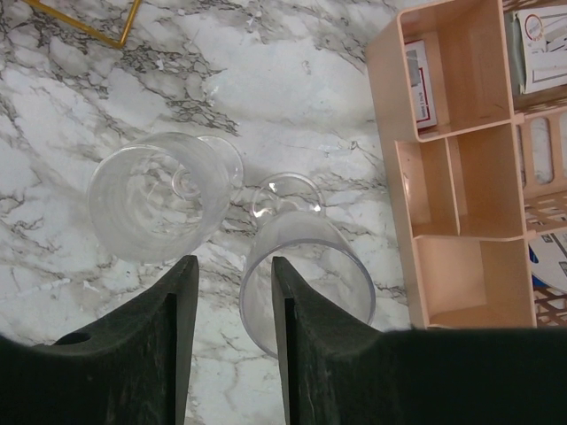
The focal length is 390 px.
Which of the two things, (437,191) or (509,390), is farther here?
(437,191)

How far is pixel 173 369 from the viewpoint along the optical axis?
9.5 centimetres

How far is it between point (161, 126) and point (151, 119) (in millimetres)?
11

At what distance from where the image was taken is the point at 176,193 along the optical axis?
35.2cm

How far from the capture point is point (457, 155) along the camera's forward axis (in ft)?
1.13

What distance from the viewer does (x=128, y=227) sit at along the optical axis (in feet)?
0.61

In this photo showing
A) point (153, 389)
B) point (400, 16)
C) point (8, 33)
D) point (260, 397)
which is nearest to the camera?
point (153, 389)

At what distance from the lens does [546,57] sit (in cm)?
27.4

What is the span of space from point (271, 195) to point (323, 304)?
263 mm

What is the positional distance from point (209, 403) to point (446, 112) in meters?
0.36

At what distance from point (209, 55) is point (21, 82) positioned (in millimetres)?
174

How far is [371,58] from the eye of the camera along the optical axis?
319 millimetres

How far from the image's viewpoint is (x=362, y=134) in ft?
1.14

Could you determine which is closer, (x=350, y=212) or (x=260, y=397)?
(x=350, y=212)

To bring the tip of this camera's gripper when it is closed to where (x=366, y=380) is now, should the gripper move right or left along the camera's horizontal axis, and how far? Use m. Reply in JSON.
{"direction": "right", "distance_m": 0.027}

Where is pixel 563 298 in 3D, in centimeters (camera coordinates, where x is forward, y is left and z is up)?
(33.8, -23.2, -7.2)

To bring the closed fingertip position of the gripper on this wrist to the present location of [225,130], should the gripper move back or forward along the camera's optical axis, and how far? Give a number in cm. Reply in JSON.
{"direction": "forward", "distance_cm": 19.5}

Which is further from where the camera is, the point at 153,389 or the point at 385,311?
the point at 385,311

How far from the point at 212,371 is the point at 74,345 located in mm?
353

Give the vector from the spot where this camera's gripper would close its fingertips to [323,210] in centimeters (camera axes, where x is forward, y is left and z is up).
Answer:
(21.1, -5.5, 2.2)

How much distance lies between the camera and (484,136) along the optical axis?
299 mm

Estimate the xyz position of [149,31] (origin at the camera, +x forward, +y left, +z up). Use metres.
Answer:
(0.324, 0.117, 0.158)

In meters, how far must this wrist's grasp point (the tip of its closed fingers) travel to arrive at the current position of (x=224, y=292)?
0.23

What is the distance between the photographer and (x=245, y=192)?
354 millimetres

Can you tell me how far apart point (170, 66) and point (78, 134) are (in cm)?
10.6

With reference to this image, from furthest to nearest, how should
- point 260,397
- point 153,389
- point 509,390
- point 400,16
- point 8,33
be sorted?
1. point 260,397
2. point 8,33
3. point 400,16
4. point 153,389
5. point 509,390

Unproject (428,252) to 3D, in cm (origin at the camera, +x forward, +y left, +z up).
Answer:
(34.3, -12.4, -3.5)
